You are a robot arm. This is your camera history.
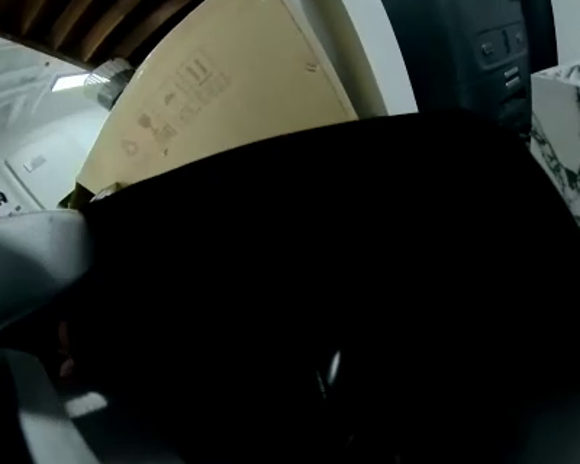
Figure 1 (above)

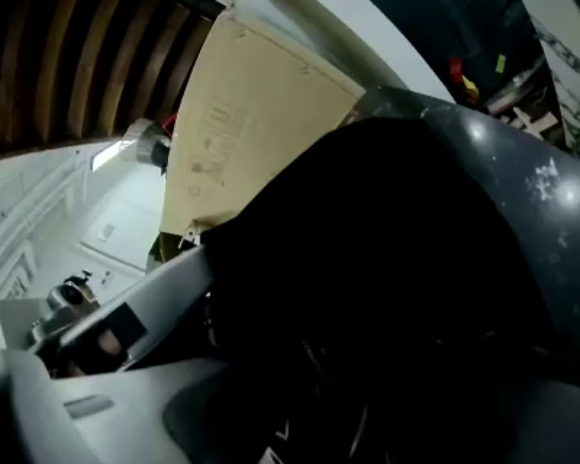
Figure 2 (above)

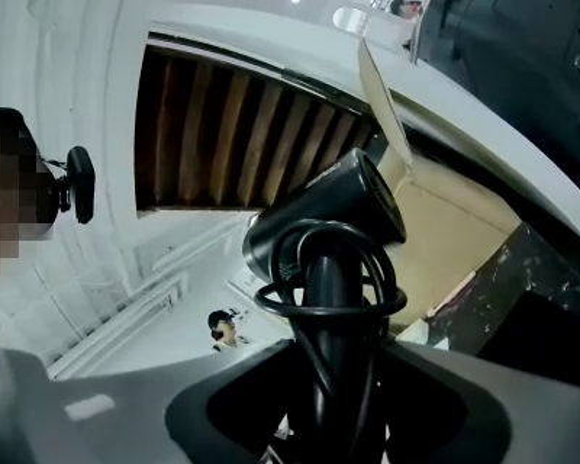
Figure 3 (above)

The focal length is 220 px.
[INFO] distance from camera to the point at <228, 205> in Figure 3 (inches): 86
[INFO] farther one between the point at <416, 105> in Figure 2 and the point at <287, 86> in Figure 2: point at <287, 86> in Figure 2
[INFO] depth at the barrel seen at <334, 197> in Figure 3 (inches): 4
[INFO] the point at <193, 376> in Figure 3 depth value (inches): 3
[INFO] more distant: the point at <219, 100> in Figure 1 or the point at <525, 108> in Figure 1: point at <525, 108> in Figure 1
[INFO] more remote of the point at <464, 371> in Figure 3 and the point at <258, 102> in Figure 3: point at <258, 102> in Figure 3
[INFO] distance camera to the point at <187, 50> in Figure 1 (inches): 10
